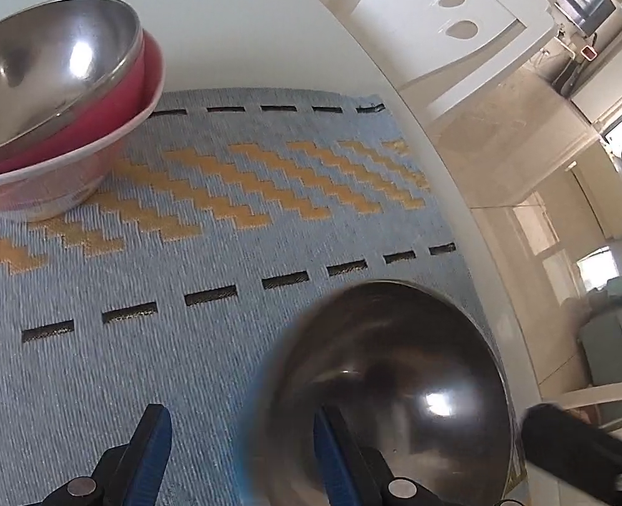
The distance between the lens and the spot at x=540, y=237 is 169.3 cm.
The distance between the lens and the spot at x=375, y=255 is 22.8 cm.
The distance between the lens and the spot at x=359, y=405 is 15.5 cm.
